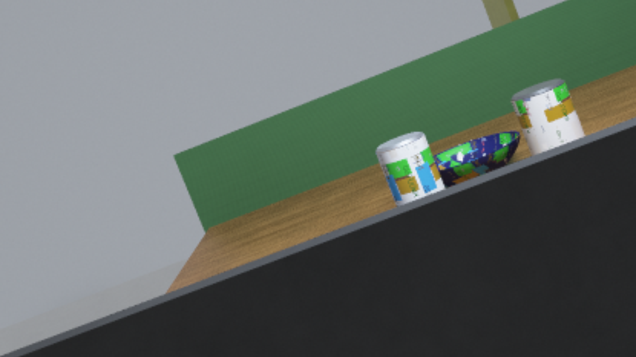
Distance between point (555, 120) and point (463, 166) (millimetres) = 143
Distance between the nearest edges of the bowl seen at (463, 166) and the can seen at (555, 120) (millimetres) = 30
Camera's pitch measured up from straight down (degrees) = 82
